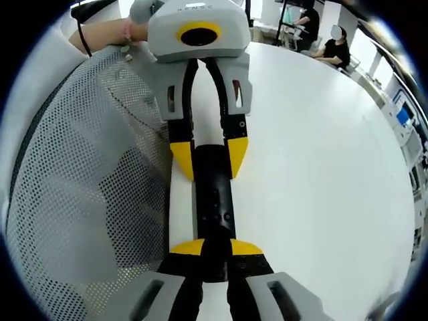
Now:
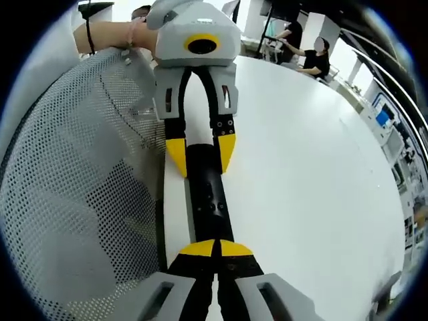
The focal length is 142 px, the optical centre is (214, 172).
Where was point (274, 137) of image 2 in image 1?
[291, 135]
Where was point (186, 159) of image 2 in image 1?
[192, 163]
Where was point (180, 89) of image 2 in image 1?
[184, 85]
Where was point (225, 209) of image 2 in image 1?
[232, 219]
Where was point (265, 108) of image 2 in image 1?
[283, 100]
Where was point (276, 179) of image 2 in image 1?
[290, 183]
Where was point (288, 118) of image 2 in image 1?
[308, 112]
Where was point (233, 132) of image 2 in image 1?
[245, 135]
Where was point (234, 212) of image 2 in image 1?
[241, 218]
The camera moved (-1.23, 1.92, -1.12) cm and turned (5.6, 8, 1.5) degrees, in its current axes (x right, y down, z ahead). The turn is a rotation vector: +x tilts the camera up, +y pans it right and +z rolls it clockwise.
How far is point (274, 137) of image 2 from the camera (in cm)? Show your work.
Same point in image 1: (291, 135)
Lens distortion: too large to triangulate
Depth ≈ 22.7 cm
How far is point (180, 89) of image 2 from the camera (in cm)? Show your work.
Same point in image 1: (184, 85)
Lens distortion: too large to triangulate
Depth ≈ 13.2 cm
